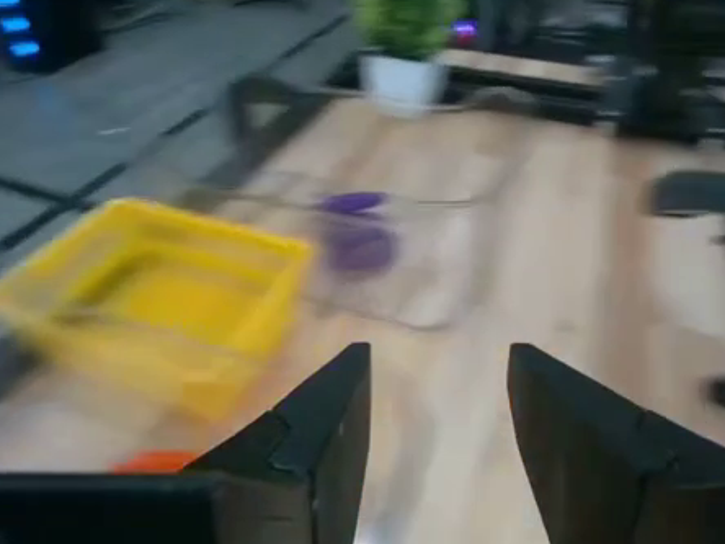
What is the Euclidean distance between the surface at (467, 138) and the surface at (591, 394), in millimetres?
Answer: About 528 millimetres
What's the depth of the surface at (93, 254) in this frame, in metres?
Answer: About 0.372 metres
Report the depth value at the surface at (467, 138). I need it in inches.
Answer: About 22.6 inches
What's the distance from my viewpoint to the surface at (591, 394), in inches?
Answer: About 3.1 inches
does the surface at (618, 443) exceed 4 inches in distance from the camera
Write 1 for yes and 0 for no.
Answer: 0
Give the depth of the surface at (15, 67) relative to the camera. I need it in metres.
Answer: About 3.248 metres
